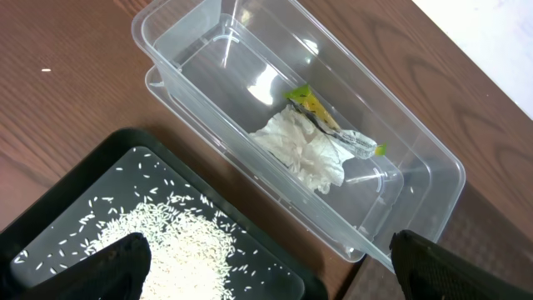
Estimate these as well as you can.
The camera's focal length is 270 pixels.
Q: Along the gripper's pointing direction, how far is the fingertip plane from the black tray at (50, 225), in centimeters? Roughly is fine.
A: 13 centimeters
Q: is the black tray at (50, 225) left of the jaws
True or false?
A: True
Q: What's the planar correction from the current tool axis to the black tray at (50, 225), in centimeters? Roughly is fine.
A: 21 centimeters left, 10 centimeters down
